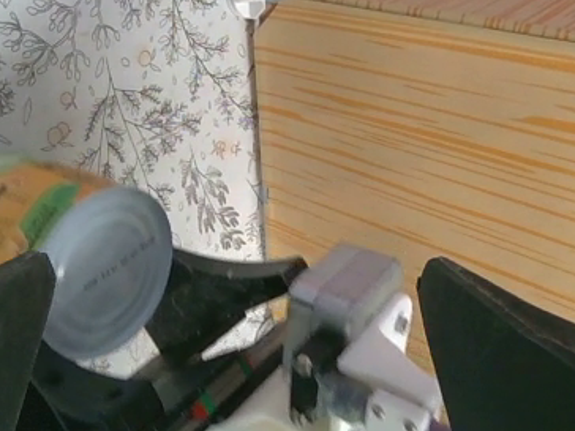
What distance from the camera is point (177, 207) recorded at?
40.7 cm

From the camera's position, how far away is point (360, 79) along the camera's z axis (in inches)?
14.28

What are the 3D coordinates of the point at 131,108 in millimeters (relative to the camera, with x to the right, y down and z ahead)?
(-91, -62, 349)

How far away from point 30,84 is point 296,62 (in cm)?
16.6

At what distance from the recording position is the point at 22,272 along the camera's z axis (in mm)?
131

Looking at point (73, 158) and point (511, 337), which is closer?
point (511, 337)

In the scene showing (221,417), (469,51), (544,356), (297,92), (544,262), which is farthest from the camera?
(297,92)

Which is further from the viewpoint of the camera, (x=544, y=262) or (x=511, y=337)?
(x=544, y=262)

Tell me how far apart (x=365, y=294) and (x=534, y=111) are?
17.1 cm

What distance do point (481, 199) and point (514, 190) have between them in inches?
0.81

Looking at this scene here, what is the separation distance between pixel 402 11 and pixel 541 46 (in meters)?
0.075

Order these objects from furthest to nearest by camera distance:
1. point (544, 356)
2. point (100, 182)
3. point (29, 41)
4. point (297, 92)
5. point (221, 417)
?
point (297, 92)
point (29, 41)
point (100, 182)
point (221, 417)
point (544, 356)

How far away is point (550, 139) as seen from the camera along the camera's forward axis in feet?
1.013

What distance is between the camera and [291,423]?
19.4cm

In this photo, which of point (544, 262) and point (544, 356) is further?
point (544, 262)

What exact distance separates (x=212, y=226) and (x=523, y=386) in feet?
1.177

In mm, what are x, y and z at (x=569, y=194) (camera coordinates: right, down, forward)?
(141, -11, 316)

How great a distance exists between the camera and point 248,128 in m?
0.439

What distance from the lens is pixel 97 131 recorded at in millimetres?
335

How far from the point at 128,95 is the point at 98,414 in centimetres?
20.9

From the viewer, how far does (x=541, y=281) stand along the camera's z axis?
0.350 meters

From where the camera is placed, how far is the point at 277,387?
0.205 m

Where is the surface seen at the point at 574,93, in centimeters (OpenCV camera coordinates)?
(13.3, -5.7, 29.1)
